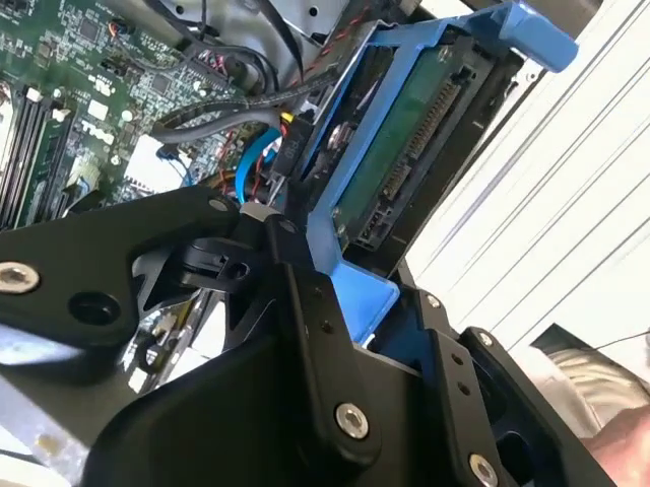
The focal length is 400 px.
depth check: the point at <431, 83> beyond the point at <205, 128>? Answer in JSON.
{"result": false}
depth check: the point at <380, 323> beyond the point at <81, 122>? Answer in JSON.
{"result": false}
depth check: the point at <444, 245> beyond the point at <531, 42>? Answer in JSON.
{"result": true}
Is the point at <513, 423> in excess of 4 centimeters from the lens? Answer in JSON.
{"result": true}
